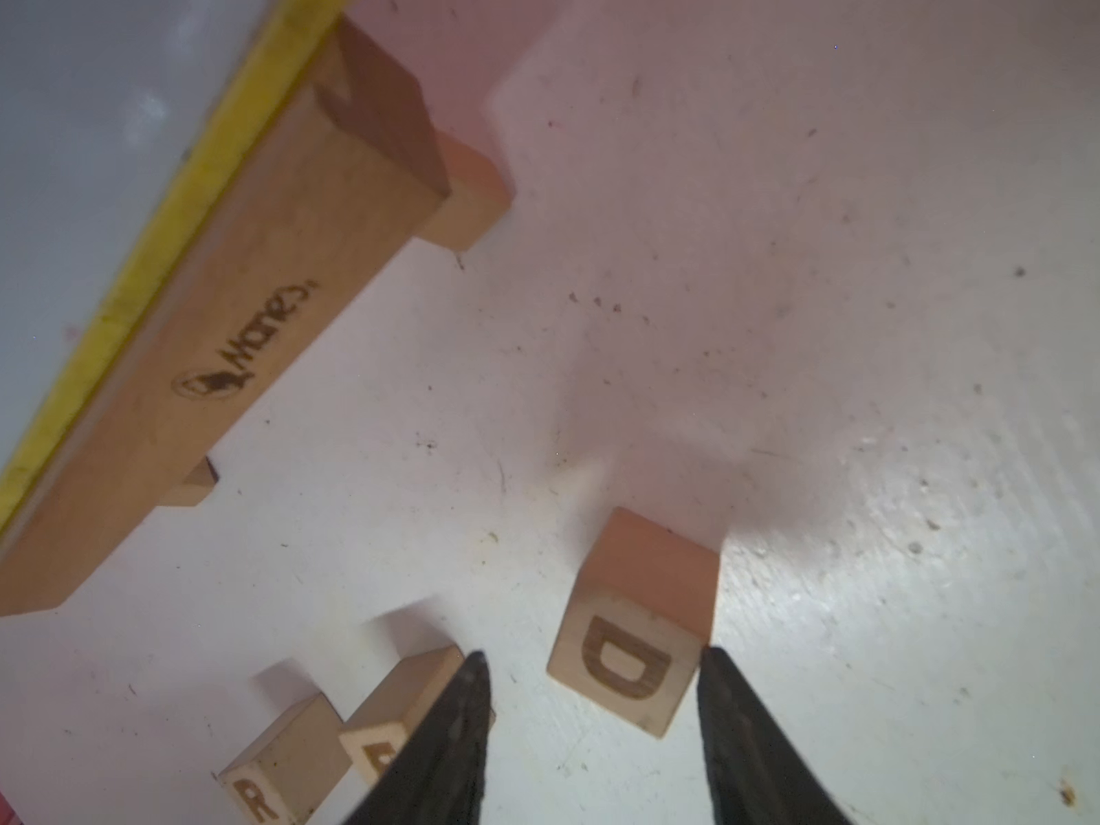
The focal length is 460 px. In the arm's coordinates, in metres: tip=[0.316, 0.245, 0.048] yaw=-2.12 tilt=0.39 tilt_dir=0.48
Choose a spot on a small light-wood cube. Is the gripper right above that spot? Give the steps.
Small light-wood cube: pixel (637, 623)
Where the gripper would land: (615, 651)
Error right in the picture ≈ 0.005 m
Error up in the picture ≈ 0.008 m
Picture right, in the arm's axes = (cos(yaw), sin(yaw)) = (cos(-2.12), sin(-2.12)) = (-0.522, -0.853)
Picture up, in the arm's axes = (-sin(yaw), cos(yaw)) = (0.853, -0.522)
Move = error right × picture right + error up × picture up = 0.005 × (-0.522, -0.853) + 0.008 × (0.853, -0.522) = (0.004, -0.008) m
New position = tip + move = (0.316, 0.245) + (0.004, -0.008) = (0.320, 0.237) m
Length of the move = √(0.004² + (-0.008)²) = 0.009 m
Lined up (within 0.02 m)? 0.009 < 0.02, so yes
